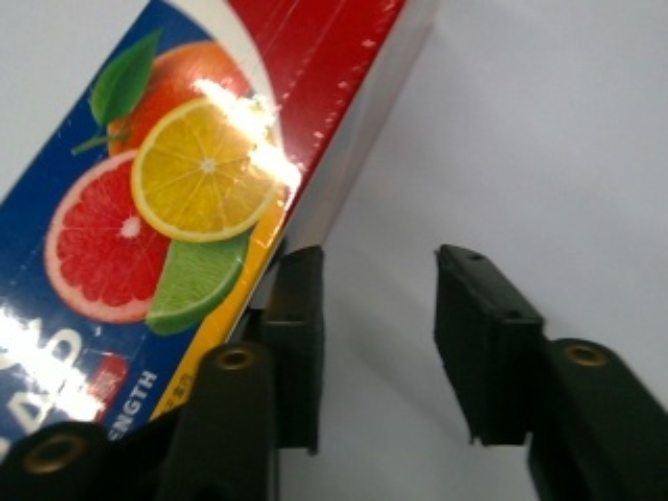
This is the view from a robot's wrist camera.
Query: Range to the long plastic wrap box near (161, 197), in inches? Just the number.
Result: 3.6
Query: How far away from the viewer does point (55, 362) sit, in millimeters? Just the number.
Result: 82
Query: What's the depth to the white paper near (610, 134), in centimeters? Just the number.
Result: 16.8
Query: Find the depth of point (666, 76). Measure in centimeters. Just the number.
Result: 17.6
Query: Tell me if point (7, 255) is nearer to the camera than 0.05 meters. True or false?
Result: False
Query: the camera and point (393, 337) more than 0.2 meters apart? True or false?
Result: False
